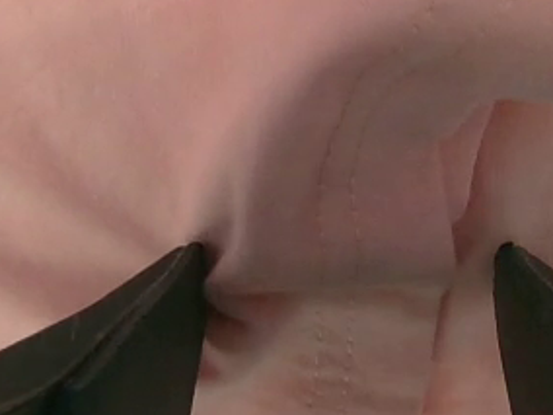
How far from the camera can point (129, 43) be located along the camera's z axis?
0.451 ft

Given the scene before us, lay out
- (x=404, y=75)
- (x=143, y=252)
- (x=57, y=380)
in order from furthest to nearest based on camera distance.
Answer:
(x=143, y=252)
(x=404, y=75)
(x=57, y=380)

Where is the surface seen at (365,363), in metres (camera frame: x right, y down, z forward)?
(0.018, 0.031, 0.152)

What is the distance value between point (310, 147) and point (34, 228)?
0.194ft

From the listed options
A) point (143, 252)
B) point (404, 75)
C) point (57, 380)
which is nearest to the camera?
point (57, 380)

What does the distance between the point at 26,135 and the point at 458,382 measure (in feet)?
0.319

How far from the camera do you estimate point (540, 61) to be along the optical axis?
0.121 meters

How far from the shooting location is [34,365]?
92 millimetres

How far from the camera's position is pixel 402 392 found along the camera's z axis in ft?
0.505

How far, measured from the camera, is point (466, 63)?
12.3 cm

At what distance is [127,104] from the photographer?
14.2 cm

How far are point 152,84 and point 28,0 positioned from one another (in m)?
0.026

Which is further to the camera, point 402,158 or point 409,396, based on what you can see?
point 409,396

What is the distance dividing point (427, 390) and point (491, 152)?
5.3 cm

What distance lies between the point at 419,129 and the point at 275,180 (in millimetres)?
27

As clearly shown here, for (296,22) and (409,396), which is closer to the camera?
(296,22)

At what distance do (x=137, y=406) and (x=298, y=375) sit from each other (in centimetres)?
5.4

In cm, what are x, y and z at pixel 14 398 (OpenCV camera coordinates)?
(-2.6, 1.9, 8.0)

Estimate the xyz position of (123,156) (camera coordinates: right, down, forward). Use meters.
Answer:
(-0.028, -0.010, 0.146)

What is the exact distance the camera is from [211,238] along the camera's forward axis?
0.147 meters

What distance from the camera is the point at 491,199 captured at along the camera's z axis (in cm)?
13.7

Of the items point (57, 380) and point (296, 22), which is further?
point (296, 22)

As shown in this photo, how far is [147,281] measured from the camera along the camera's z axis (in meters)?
0.125
